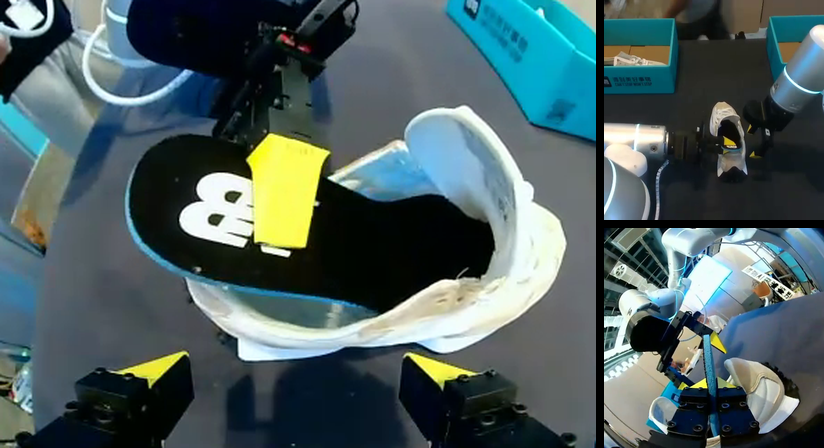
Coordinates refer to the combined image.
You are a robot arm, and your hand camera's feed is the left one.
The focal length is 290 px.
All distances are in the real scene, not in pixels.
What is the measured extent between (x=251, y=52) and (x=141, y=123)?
0.969 feet

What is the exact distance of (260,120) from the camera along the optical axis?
0.110 meters

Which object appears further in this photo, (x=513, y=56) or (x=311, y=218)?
(x=513, y=56)

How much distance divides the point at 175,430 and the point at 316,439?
0.115 metres

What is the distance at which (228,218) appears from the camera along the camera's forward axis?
104 mm

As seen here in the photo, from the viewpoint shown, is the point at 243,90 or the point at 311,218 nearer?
the point at 311,218

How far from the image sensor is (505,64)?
319 millimetres

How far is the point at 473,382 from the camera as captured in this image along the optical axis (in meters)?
0.064

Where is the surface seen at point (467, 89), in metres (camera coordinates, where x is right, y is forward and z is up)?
(0.230, 0.324, 0.190)

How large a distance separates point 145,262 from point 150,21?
21.0 centimetres

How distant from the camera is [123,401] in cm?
5.6

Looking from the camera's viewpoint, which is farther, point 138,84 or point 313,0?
point 138,84

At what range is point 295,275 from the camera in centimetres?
11.1

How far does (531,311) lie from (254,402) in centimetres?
25.4

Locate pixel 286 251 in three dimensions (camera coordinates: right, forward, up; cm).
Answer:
(-0.4, 11.2, -1.0)

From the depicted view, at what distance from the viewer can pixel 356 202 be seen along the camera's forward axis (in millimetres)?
136

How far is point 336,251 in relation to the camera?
123 mm
